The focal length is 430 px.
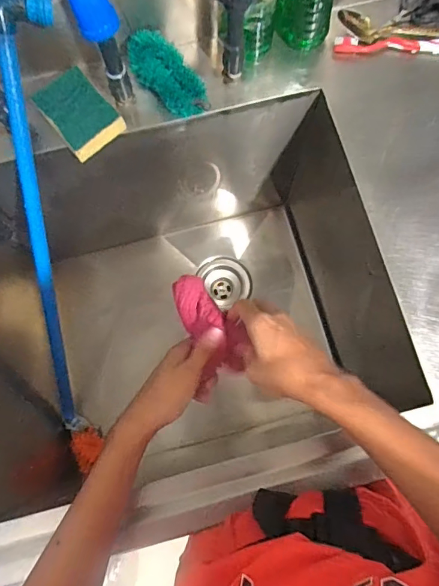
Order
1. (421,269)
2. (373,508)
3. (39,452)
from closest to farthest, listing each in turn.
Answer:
(373,508)
(421,269)
(39,452)

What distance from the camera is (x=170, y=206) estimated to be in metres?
0.847

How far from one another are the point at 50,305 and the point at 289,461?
0.421 m

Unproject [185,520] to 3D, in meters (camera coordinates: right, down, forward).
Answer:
(-0.035, 0.238, 0.455)

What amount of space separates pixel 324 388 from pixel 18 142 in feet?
1.509

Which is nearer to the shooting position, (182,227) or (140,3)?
(140,3)

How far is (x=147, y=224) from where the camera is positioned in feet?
2.855

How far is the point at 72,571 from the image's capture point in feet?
1.209

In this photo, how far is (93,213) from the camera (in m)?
0.758

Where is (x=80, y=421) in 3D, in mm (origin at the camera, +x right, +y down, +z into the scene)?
(-248, 229, 774)

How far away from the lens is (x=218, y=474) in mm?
475

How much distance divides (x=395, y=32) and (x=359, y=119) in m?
0.133

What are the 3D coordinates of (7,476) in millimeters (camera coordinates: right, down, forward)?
(-270, 233, 553)

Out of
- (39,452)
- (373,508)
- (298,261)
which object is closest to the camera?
(373,508)

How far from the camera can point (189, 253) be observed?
0.942m

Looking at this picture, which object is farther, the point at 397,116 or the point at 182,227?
the point at 182,227

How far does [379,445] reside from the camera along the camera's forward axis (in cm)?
34.7

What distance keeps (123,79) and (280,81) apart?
0.766 feet

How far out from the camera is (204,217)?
35.57 inches

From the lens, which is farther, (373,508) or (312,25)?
(312,25)

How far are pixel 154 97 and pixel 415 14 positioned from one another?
15.06 inches

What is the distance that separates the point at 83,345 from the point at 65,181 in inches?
16.12

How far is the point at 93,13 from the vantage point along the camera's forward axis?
20.8 cm
